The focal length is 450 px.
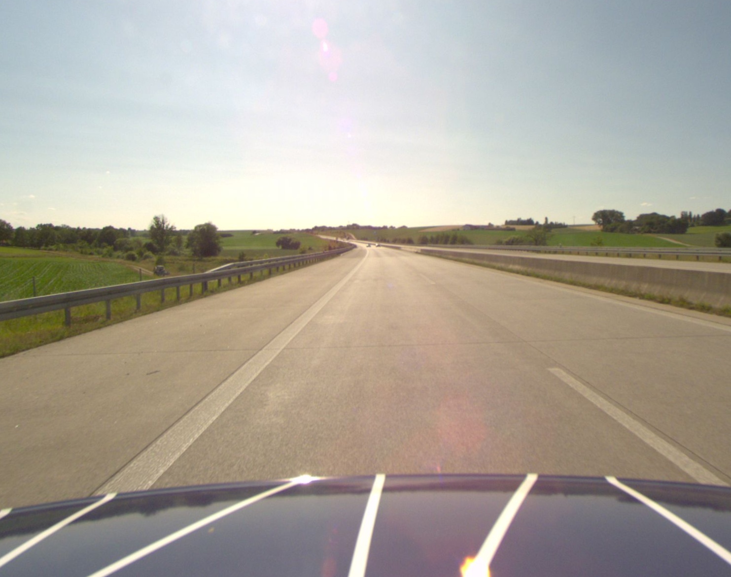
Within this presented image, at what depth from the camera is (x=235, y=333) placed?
9.02 metres

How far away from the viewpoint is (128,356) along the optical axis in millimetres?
7424

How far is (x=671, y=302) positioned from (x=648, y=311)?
2.52 feet

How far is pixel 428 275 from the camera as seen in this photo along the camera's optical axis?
21900 millimetres

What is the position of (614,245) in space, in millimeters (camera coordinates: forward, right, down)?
(43352, 24720, -4274)

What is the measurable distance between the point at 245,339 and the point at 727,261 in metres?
30.3

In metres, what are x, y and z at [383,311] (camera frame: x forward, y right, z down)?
(11.03, 0.45, 0.55)

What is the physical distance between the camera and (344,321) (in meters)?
10.1

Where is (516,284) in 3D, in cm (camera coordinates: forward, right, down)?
(1652, 563, -16)

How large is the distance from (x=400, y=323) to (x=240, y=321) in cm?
368

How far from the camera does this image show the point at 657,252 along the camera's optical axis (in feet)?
108

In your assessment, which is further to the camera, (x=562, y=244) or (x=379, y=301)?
(x=562, y=244)

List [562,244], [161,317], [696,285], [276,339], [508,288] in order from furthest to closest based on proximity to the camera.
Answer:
[562,244] > [508,288] > [161,317] > [696,285] > [276,339]

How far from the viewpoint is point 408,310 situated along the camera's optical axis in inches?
438

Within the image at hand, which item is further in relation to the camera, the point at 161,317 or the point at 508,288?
the point at 508,288

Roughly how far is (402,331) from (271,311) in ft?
14.9

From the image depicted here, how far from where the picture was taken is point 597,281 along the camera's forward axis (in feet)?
45.3

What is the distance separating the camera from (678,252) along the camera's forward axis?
1203 inches

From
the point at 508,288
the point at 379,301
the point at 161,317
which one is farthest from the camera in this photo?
the point at 508,288

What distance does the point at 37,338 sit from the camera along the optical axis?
9.79 m

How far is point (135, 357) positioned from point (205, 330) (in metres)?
2.26

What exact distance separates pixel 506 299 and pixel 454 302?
149 centimetres

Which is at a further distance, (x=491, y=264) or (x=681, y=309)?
(x=491, y=264)
